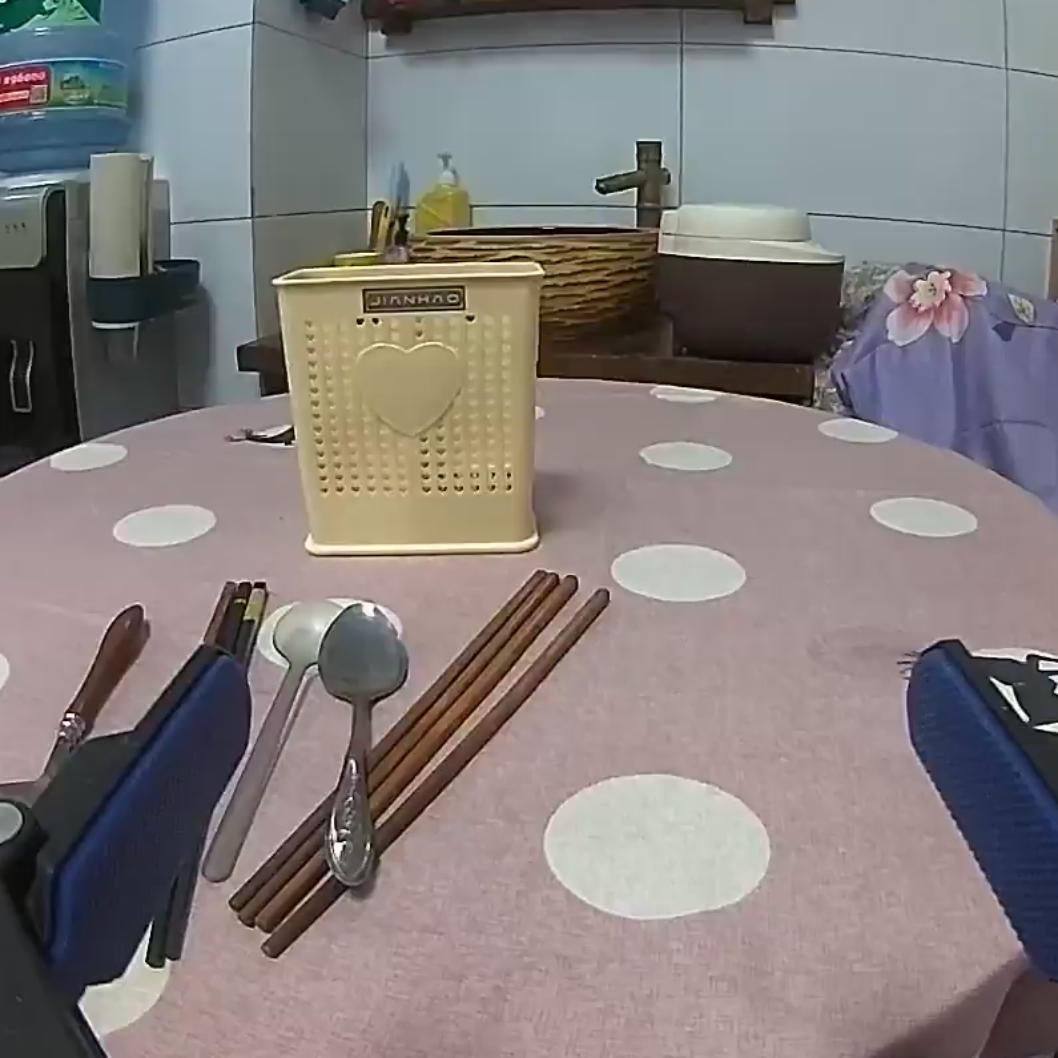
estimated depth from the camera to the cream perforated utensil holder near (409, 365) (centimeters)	42
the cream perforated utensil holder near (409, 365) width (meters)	0.13
